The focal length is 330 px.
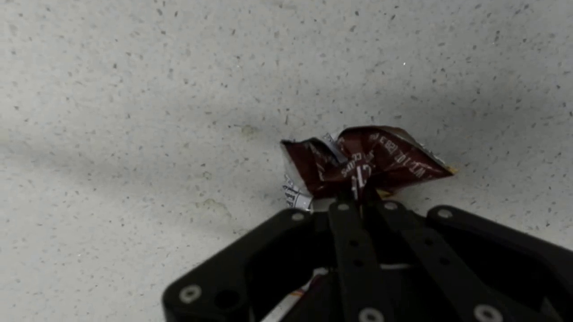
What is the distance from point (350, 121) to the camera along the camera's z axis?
0.620ft

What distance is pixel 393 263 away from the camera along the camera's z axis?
0.353 ft

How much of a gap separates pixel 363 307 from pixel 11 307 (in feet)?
1.007

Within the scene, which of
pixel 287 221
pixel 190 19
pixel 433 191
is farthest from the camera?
pixel 433 191

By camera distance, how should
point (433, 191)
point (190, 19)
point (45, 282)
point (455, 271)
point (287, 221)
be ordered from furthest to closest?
point (45, 282) → point (433, 191) → point (190, 19) → point (287, 221) → point (455, 271)

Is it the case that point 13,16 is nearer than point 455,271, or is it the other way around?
point 455,271

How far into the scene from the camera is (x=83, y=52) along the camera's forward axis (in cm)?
17.4

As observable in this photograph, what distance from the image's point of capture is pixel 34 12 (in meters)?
0.166

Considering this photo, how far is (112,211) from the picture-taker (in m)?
0.216

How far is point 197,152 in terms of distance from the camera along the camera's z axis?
198 millimetres

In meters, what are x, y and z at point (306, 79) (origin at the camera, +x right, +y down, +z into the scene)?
(0.010, -0.045, 0.179)

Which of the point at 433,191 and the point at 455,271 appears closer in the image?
the point at 455,271

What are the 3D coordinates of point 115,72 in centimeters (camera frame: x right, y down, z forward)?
(-9.4, -4.9, 17.8)

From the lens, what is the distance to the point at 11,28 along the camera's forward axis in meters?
0.169

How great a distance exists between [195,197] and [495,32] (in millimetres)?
192

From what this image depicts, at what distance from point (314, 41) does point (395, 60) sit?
4.4 cm

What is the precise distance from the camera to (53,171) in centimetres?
20.4

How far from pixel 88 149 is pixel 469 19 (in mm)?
223

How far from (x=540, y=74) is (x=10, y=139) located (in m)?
0.302

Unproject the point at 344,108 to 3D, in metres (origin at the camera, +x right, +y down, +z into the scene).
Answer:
(0.031, -0.030, 0.185)

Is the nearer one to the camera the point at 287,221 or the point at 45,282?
the point at 287,221

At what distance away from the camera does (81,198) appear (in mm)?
212

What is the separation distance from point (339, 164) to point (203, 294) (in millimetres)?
86
